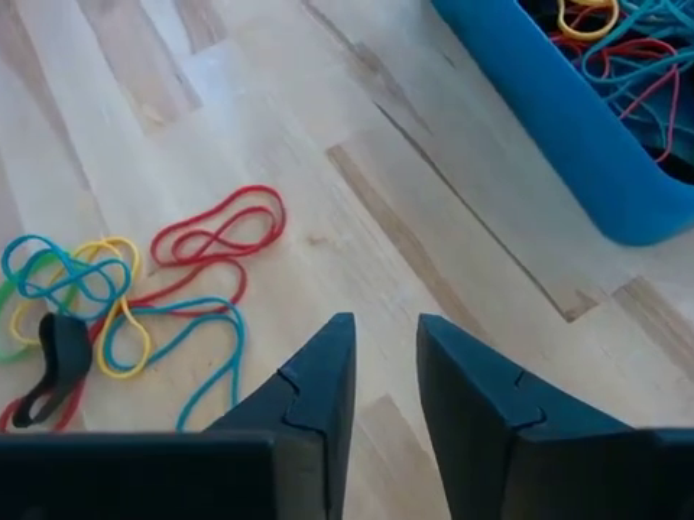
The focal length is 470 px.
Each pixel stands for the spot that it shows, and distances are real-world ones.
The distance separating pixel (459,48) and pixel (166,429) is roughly 10.9 in.
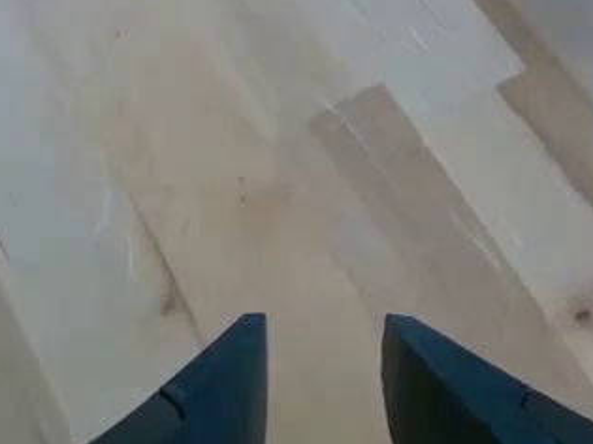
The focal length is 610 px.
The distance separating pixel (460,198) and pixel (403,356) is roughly 4.1 in.
